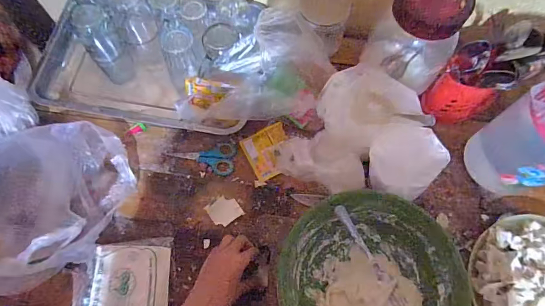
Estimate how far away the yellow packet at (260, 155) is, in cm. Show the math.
Edge pixels: (258, 131), (279, 174)
True span: about 8.4 cm
Apparent span = sqrt((279 - 258)^2 + (174 - 131)^2) = 48 px
Focal length: about 360 px
Distance from the camera = focal length * true span / apparent span = 360 * 8.4 / 48 = 63.0 cm
